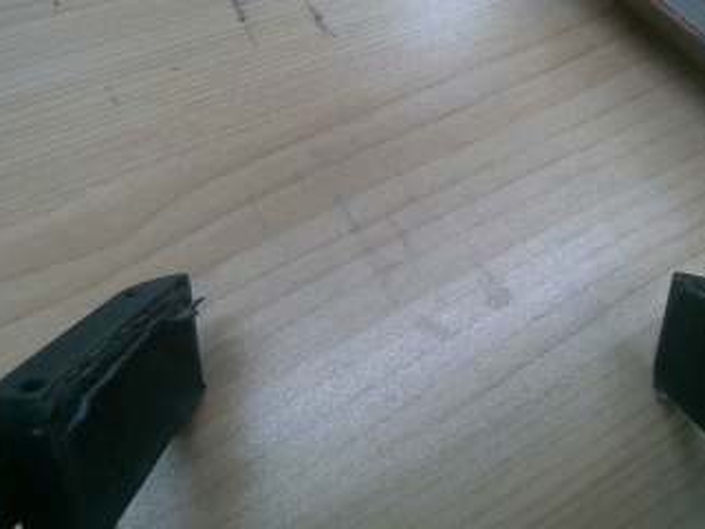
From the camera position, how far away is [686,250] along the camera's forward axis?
0.348 ft

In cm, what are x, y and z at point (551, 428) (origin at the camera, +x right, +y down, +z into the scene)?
(3.9, 3.2, 9.1)

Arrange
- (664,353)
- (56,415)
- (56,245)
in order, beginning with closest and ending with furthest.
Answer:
1. (56,415)
2. (664,353)
3. (56,245)

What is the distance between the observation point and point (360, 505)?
8.8cm

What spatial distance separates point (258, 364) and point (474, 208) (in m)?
0.061

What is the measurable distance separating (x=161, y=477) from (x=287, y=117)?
0.090 metres

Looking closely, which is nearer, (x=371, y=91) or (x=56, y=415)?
(x=56, y=415)

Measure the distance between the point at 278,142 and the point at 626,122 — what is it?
0.303 feet

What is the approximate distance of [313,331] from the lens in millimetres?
103

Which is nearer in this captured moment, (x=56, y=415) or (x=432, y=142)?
(x=56, y=415)

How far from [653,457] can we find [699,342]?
28 millimetres

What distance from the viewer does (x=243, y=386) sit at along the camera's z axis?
9.8 cm

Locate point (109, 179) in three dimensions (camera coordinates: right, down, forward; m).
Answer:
(-0.061, -0.021, 0.123)

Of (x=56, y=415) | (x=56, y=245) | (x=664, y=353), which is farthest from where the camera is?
(x=56, y=245)

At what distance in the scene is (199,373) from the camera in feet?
0.318

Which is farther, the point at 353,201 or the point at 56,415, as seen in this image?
the point at 353,201

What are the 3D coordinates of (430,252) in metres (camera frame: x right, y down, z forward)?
(0.018, -0.003, 0.109)

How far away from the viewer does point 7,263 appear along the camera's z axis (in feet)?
0.373

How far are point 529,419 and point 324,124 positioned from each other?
0.087 m

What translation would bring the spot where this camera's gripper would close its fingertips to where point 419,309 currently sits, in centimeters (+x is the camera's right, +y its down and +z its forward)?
(-0.1, 0.2, -1.0)

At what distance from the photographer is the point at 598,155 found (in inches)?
4.67

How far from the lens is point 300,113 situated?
129mm

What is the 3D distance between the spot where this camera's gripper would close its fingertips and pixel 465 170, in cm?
3.4

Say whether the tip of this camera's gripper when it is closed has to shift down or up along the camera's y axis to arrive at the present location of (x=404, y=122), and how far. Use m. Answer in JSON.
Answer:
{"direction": "up", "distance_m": 0.045}

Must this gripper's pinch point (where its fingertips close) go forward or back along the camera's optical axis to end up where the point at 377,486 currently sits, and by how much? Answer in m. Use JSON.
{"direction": "back", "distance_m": 0.024}

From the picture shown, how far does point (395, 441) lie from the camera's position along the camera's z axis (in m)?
0.092
